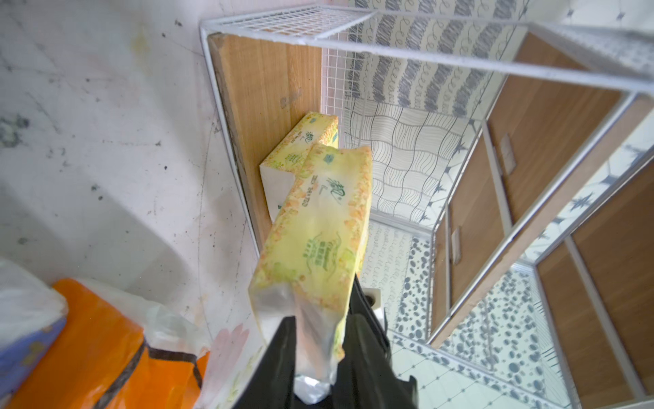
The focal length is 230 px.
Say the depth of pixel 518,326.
Its depth is about 24.1 inches.
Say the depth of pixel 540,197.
Its depth is about 5.4 inches.
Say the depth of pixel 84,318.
Its depth is about 4.2 inches.
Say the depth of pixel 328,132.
Its depth is about 11.0 inches.
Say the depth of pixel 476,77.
Its depth is about 16.7 inches.
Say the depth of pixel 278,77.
Its depth is about 9.3 inches.
